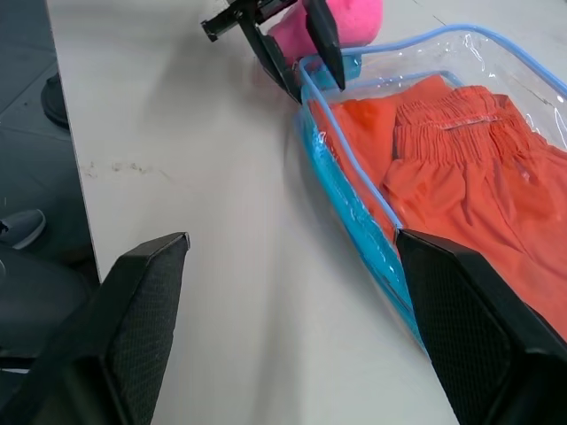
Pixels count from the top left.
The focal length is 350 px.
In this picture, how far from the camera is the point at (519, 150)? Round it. 0.24m
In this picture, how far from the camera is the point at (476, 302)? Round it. 0.06m
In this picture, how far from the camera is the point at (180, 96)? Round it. 0.26m
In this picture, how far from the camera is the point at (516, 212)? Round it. 0.22m
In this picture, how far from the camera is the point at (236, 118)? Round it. 0.25m
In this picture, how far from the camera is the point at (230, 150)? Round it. 0.24m
